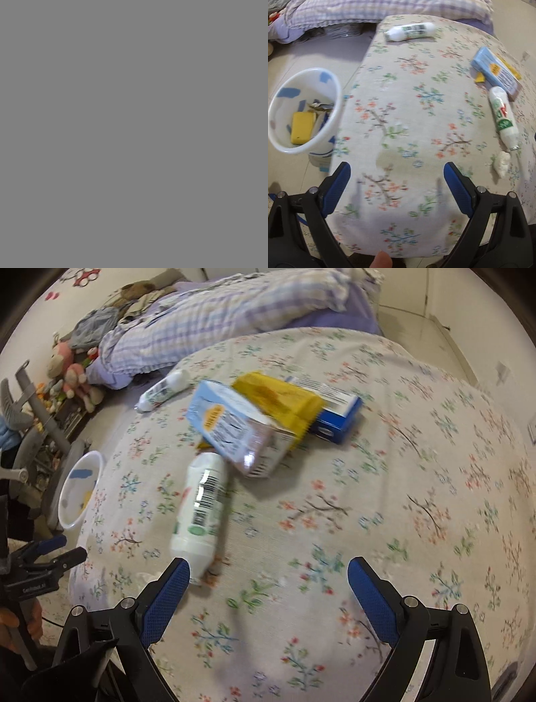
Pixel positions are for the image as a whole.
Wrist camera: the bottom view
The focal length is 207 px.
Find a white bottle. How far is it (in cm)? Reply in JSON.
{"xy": [201, 509], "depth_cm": 15.8}
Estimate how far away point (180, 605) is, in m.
0.162
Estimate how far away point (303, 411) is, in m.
0.168
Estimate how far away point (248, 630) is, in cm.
14.4
